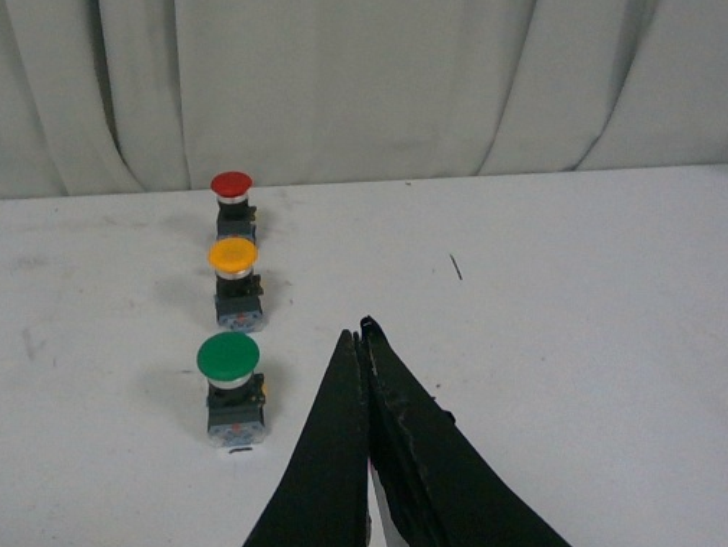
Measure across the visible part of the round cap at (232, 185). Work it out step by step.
Physical size: about 3.7 cm
Edge pixels: (211, 185), (251, 185)
Apparent size = 251 - 211 = 40 px
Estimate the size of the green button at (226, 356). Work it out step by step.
Physical size: about 3.6 cm
Edge pixels: (198, 356), (258, 356)
Apparent size = 258 - 198 = 60 px
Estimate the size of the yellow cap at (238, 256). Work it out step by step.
Physical size: about 3.6 cm
Edge pixels: (208, 256), (255, 256)
Apparent size = 255 - 208 = 47 px
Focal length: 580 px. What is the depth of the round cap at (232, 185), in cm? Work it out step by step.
Depth = focal length * physical size / apparent size = 580 * 3.7 / 40 = 53.6 cm
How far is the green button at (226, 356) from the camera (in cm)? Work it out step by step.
Depth = focal length * physical size / apparent size = 580 * 3.6 / 60 = 34.8 cm
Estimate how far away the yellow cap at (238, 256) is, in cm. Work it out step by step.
Depth = focal length * physical size / apparent size = 580 * 3.6 / 47 = 44.4 cm
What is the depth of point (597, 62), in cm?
57.4
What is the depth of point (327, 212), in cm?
61.8
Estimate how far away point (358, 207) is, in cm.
62.7
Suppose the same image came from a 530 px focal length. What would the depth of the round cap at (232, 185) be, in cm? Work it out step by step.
Depth = focal length * physical size / apparent size = 530 * 3.7 / 40 = 49.0 cm
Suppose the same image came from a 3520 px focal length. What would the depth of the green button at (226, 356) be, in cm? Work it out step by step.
Depth = focal length * physical size / apparent size = 3520 * 3.6 / 60 = 211.2 cm
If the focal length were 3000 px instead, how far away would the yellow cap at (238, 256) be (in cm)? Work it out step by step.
Depth = focal length * physical size / apparent size = 3000 * 3.6 / 47 = 229.8 cm
